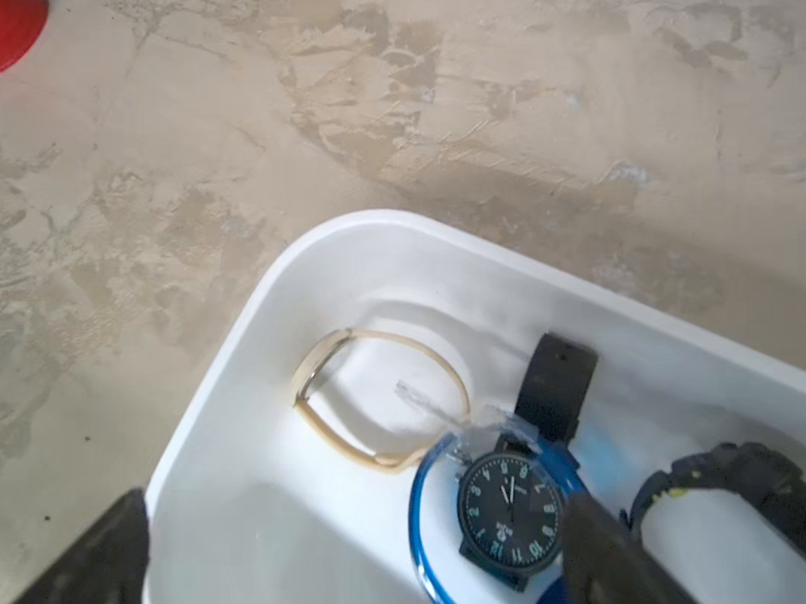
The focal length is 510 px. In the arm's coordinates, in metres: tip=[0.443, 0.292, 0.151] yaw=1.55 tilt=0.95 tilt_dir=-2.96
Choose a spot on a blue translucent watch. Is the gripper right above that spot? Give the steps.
Blue translucent watch: at (507, 520)
Where the gripper would land: (442, 522)
Offset right in the picture ~ 0.026 m
Offset up in the picture ~ 0.002 m
Picture right, in the arm's axes = (cos(yaw), sin(yaw)) = (cos(1.55), sin(1.55)) = (0.021, 1.000)
Picture up, in the arm's axes = (-sin(yaw), cos(yaw)) = (-1.000, 0.021)
Move = offset right * picture right + offset up * picture up = 0.026 * (0.021, 1.000) + 0.002 * (-1.000, 0.021) = (-0.001, 0.026) m
Target = tip + move = (0.443, 0.292) + (-0.001, 0.026) = (0.442, 0.318) m
Length of the move = sqrt((-0.001)**2 + 0.026**2) = 0.026 m
Lined up (within 0.02 m)? 0.026 >= 0.02, so no
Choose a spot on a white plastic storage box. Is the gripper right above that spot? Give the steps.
White plastic storage box: at (423, 224)
Where the gripper would land: (442, 522)
Offset right in the picture ~ 0.007 m (measured parallel to the ground, though from here the point appears left of the landing spot)
Offset up in the picture ~ 0.094 m
Picture right, in the arm's axes = (cos(yaw), sin(yaw)) = (cos(1.55), sin(1.55)) = (0.021, 1.000)
Picture up, in the arm's axes = (-sin(yaw), cos(yaw)) = (-1.000, 0.021)
Move = offset right * picture right + offset up * picture up = 0.007 * (0.021, 1.000) + 0.094 * (-1.000, 0.021) = (-0.094, 0.009) m
Target = tip + move = (0.443, 0.292) + (-0.094, 0.009) = (0.349, 0.301) m
Length of the move = sqrt((-0.094)**2 + 0.009**2) = 0.094 m
Lined up (within 0.02 m)? 0.094 >= 0.02, so no
